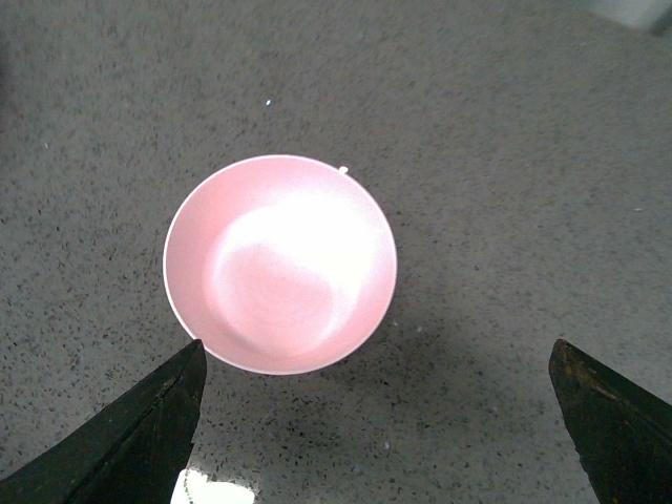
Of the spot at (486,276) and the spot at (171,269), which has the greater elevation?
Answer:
The spot at (171,269).
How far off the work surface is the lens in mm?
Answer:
251 mm.
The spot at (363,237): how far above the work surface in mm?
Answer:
28 mm.
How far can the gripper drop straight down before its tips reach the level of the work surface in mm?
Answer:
151 mm.
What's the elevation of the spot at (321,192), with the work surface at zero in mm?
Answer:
27 mm.
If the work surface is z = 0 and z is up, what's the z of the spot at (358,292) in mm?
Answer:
15 mm.
